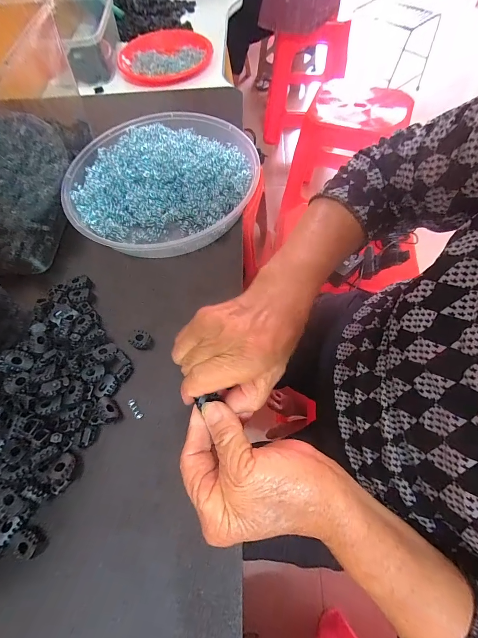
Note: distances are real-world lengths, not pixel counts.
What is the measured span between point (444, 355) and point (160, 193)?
33.8 centimetres

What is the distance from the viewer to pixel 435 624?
0.176 metres

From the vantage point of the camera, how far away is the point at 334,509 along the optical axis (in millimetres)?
166

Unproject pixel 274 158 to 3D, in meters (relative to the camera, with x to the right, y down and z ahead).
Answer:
(0.204, -0.913, 1.621)

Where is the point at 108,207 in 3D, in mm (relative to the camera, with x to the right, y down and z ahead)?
(-162, -138, 354)

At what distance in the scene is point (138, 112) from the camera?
0.512m

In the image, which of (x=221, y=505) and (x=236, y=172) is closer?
(x=221, y=505)

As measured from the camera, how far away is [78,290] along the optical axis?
0.312 metres

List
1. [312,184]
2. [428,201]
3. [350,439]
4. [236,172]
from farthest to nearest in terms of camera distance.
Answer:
[312,184] > [236,172] > [350,439] > [428,201]

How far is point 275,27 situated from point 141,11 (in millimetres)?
747

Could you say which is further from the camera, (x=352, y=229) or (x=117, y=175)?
(x=117, y=175)

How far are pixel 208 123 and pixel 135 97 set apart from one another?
21.2 centimetres

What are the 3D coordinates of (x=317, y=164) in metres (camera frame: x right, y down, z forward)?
(0.358, -0.709, 1.309)

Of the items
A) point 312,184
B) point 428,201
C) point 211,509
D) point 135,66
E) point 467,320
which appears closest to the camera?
point 211,509

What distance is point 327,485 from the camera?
0.559 ft

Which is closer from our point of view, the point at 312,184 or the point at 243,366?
the point at 243,366

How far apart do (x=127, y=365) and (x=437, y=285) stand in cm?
27.5

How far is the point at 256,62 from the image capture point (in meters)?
1.786

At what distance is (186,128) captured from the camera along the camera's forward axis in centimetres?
40.3

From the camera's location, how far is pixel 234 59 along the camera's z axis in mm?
1501

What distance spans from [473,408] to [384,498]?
0.135 metres

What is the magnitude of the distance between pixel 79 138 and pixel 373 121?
0.856 metres

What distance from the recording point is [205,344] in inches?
7.93
